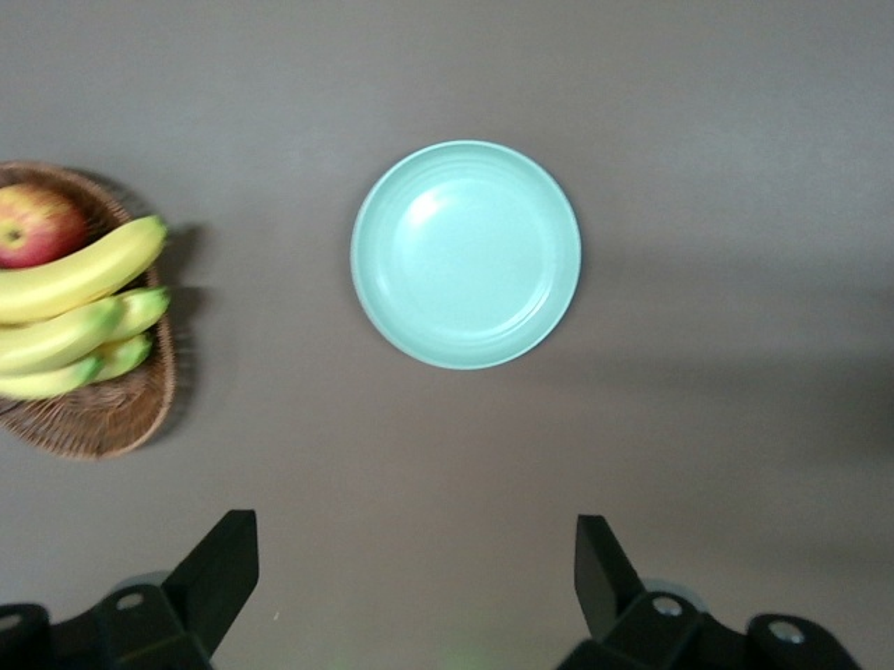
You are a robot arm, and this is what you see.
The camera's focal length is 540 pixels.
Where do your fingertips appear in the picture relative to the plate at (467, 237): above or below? below
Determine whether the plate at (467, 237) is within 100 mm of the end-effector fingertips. nope
